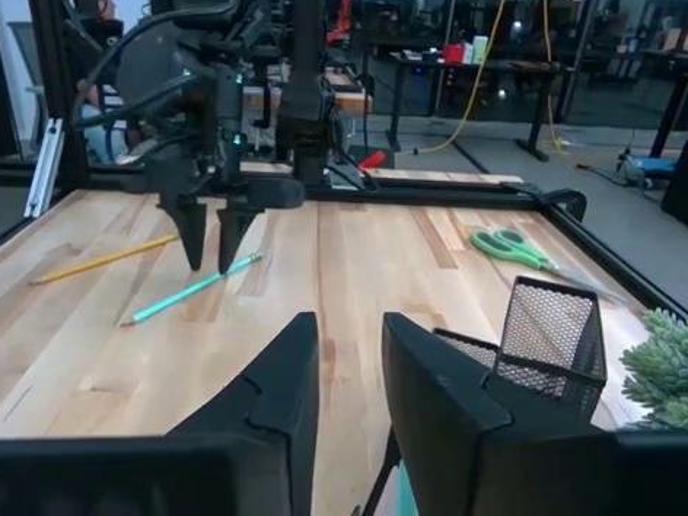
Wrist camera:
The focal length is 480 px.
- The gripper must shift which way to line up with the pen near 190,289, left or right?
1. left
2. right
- 1.
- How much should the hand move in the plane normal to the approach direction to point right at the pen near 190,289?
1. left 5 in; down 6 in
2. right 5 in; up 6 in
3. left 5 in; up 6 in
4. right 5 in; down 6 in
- 1.
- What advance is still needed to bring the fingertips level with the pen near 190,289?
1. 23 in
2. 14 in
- 2.
